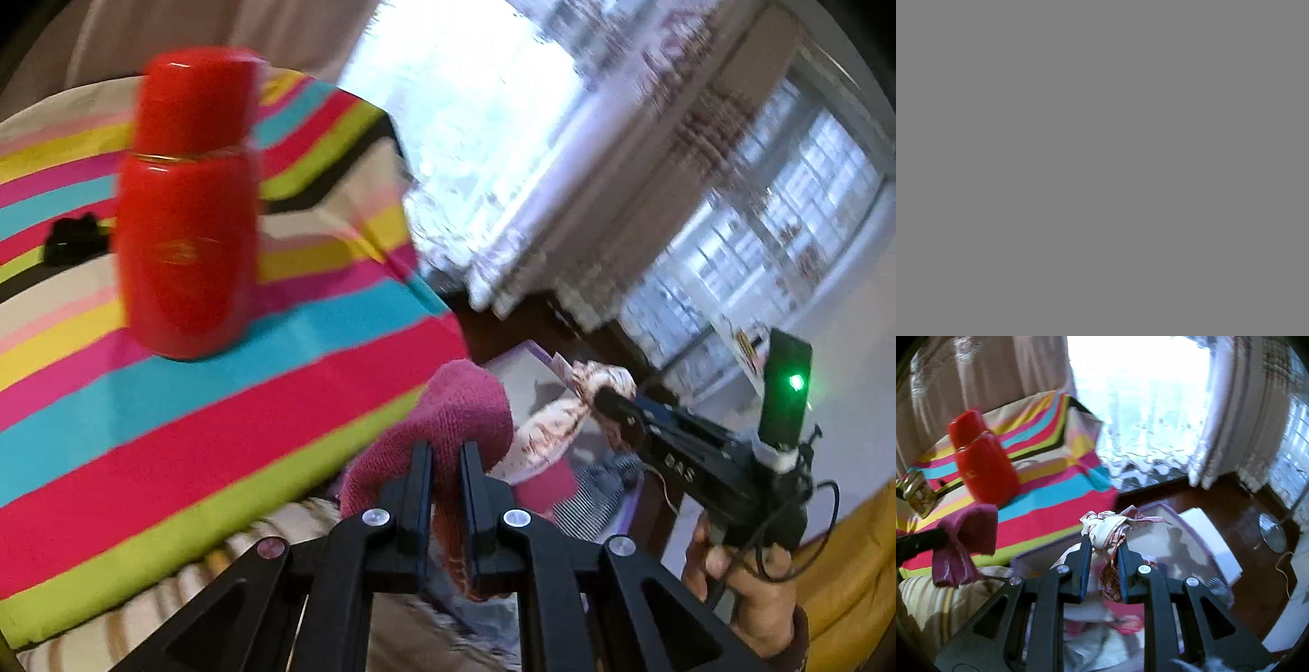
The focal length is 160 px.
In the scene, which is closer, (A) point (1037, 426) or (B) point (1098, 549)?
(B) point (1098, 549)

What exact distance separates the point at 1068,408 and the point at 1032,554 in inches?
14.09

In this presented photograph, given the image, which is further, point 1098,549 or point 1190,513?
point 1190,513

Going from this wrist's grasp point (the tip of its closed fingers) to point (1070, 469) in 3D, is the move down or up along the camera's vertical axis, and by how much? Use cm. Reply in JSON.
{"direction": "up", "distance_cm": 10.3}

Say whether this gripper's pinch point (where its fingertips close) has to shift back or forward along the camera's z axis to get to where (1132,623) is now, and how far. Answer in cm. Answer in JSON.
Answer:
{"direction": "forward", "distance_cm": 6.5}

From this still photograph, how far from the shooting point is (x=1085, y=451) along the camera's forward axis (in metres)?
0.36

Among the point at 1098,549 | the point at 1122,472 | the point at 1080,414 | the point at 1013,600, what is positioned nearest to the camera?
the point at 1013,600

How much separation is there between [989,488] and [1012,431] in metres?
0.42

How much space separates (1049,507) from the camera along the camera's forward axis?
0.31m

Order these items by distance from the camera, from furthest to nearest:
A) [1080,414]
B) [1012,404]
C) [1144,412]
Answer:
[1144,412], [1012,404], [1080,414]

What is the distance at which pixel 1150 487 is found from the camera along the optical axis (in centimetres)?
112.7

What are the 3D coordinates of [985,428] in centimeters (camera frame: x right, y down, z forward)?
(-23.7, -13.6, 23.2)

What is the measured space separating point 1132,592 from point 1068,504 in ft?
0.86

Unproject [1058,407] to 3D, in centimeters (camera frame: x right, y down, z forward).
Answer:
(-15.1, -29.2, 45.1)

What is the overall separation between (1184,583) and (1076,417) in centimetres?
39.3

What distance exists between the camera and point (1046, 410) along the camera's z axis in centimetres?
54.0

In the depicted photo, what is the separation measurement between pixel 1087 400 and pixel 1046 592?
29.27 inches

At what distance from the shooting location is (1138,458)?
3.233 ft

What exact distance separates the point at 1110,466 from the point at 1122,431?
247mm

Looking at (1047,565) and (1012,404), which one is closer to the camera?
(1047,565)

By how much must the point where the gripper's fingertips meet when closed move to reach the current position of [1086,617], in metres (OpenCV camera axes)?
(-0.028, 0.147, 0.060)

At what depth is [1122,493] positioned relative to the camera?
105.4cm

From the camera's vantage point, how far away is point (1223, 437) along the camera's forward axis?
67.9 cm

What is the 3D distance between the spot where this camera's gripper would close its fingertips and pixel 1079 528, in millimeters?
151

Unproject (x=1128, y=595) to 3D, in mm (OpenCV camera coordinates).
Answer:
(12, 47, 64)

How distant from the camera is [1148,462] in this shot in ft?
3.25

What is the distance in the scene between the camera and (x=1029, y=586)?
0.221 ft
